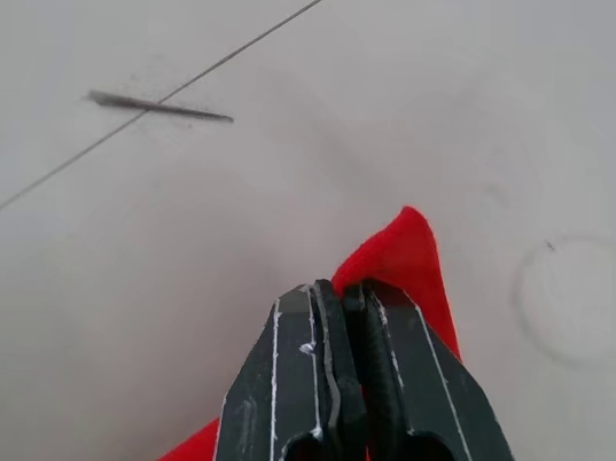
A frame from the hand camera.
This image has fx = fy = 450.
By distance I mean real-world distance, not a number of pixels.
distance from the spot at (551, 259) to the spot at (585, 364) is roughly 3.2cm
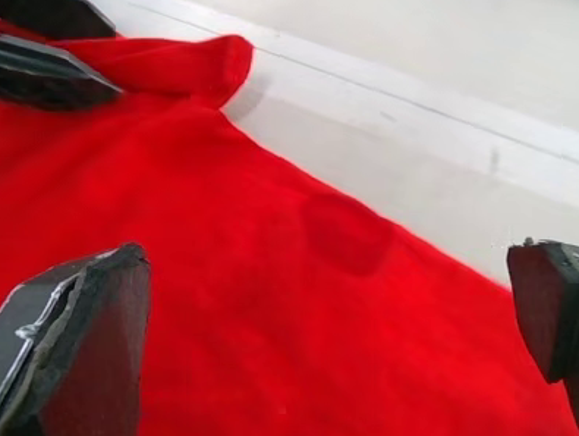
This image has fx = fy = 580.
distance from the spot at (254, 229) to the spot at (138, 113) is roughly 8.3cm
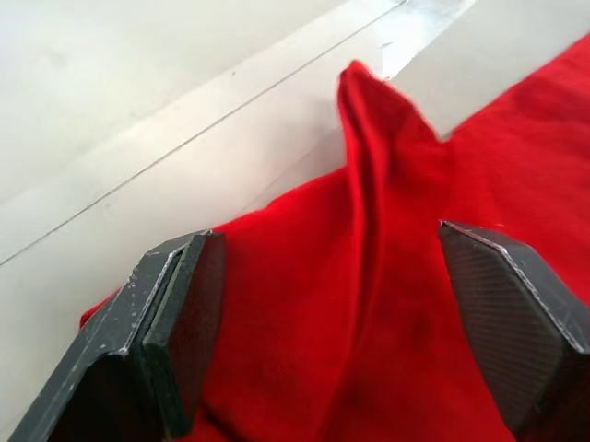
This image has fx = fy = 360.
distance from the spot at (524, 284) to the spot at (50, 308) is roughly 11.0cm
